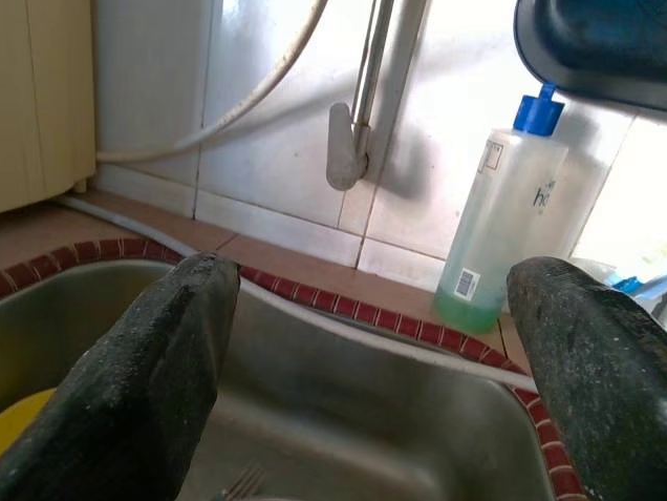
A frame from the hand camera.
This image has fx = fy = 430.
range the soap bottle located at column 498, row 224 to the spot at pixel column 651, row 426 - 12.1 inches.
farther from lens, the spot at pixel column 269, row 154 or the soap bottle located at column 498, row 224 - The spot at pixel column 269, row 154.
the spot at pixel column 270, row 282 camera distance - 15.6 inches.
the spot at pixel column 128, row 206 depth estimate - 18.4 inches.
